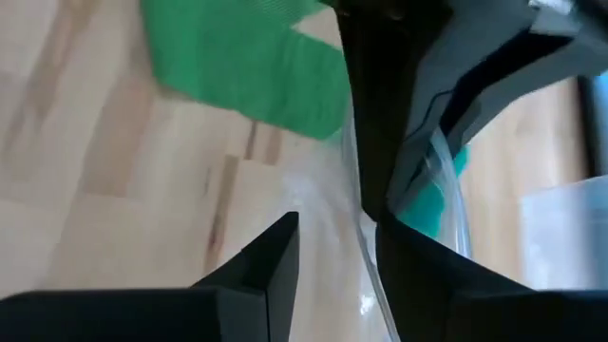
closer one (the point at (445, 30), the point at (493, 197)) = point at (445, 30)
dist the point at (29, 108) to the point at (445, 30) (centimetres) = 24.8
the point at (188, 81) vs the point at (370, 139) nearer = point at (370, 139)
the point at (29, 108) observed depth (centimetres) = 19.8
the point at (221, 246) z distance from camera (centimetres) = 22.8
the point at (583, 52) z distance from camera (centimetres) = 7.6
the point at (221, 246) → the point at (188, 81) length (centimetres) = 13.0
